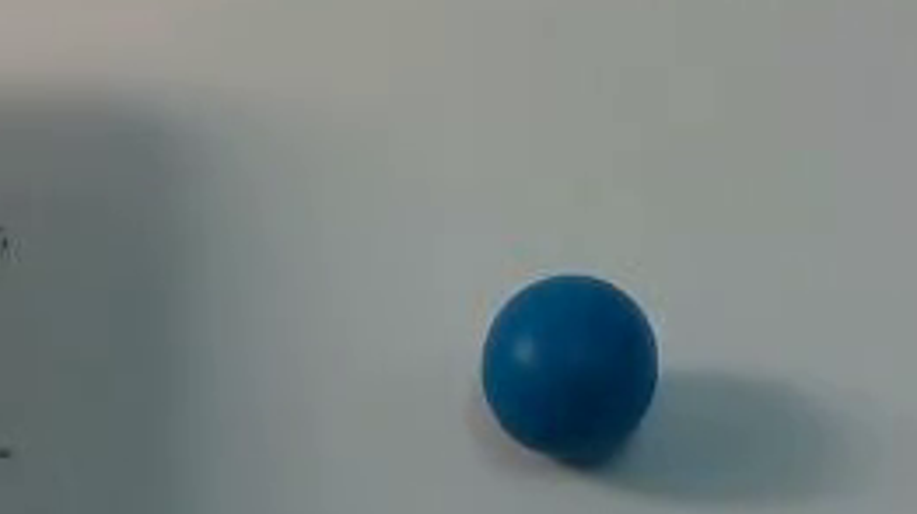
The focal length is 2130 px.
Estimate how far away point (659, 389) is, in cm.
51.6
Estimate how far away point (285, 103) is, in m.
0.582
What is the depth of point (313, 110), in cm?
58.0
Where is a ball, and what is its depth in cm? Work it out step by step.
Position in the image: (568, 361)
Edges: (528, 450), (611, 284)
Span in pixels = √((611 − 528)² + (450 − 284)²) = 186 px
True span ≈ 4.2 cm
Depth = focal length × true span ÷ span in pixels = 2130 × 4.2 ÷ 186 = 48.1 cm
